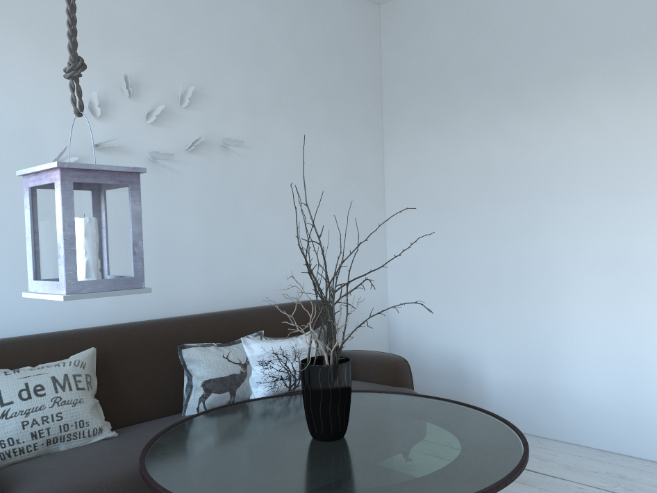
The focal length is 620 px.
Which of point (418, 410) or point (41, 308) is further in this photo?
point (41, 308)

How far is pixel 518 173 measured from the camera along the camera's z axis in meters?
3.61

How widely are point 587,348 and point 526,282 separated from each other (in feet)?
1.63

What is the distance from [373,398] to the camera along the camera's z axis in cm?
264

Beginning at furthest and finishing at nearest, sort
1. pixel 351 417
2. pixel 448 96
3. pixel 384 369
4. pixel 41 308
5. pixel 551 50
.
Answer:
pixel 448 96 > pixel 551 50 > pixel 384 369 > pixel 41 308 > pixel 351 417

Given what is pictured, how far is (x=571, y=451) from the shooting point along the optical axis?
130 inches

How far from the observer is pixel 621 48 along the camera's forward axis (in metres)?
3.18

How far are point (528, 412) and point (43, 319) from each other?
2.68 m

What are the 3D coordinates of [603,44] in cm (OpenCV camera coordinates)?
(145, -106, 325)

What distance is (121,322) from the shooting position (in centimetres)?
296

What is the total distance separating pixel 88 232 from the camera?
147 cm

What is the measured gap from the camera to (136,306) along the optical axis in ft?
9.90

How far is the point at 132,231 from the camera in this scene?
1552 mm

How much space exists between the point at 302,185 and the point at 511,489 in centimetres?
206

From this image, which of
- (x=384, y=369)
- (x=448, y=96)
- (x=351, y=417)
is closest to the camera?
(x=351, y=417)

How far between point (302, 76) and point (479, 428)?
2460 mm

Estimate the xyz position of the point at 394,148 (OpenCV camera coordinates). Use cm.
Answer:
(46, -68, 427)

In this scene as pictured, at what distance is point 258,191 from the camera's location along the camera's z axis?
3.56 m

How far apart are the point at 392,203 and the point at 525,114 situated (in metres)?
1.11

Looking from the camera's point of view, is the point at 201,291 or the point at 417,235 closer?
the point at 201,291

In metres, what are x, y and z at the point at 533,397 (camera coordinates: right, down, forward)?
(1.20, 0.89, 3.58)

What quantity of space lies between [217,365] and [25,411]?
0.81 m
